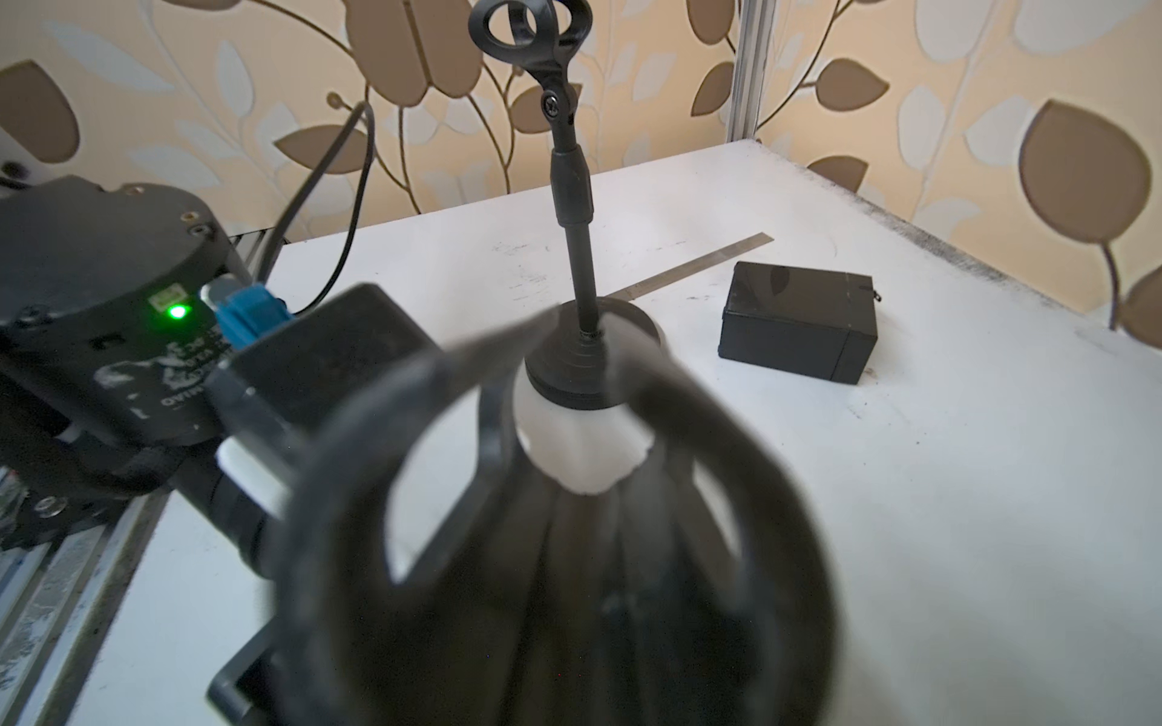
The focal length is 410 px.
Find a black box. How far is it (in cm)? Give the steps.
Position in the image: (796, 316)
Opposite edges: (793, 372), (808, 268)
Size in pixels = sqrt((808 - 793)^2 + (372 - 268)^2) = 105 px
Actual size: about 7.8 cm
Depth = focal length * actual size / size in pixels = 410 * 7.8 / 105 = 30.5 cm
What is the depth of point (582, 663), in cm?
7.4
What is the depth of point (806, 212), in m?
0.472
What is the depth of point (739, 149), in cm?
61.2
